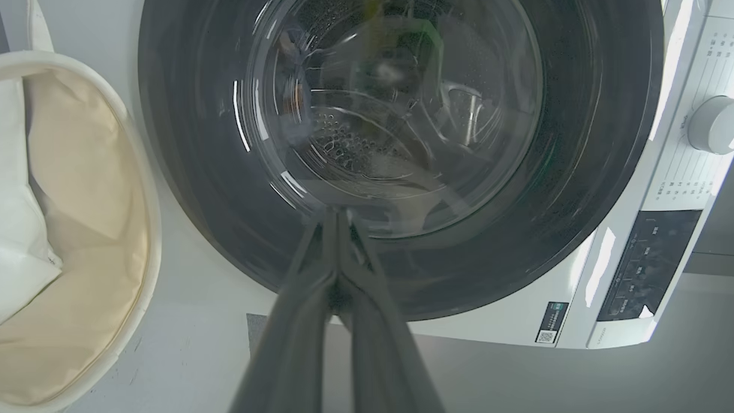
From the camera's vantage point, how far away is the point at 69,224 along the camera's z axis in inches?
16.66

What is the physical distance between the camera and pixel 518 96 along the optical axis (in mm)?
377

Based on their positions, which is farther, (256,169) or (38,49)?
(256,169)

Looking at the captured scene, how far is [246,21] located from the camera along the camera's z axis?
34.0 cm

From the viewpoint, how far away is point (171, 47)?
32.5 centimetres

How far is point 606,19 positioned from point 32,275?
649 mm

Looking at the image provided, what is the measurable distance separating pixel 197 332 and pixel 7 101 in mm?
845

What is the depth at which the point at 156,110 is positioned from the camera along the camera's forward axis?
0.352 meters

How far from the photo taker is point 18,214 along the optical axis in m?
0.378

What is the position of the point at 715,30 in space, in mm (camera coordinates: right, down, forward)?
(325, -163, 330)

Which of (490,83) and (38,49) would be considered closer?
(38,49)

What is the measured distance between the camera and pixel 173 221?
0.459 meters

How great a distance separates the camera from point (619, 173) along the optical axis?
36.3 centimetres

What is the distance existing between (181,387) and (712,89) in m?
1.183

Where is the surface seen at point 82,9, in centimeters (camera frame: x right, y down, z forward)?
(-30.6, -21.0, 35.1)

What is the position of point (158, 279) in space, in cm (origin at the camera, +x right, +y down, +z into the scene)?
(-29.4, 10.4, 50.8)

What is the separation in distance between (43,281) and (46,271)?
0.037ft

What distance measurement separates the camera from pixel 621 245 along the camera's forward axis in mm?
437

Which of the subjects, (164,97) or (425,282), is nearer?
(164,97)

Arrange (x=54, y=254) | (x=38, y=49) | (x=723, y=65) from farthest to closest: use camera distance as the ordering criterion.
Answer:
(x=54, y=254) → (x=723, y=65) → (x=38, y=49)

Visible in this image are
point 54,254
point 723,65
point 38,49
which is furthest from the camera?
point 54,254

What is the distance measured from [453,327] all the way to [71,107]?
0.504 m

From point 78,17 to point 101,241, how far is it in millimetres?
262
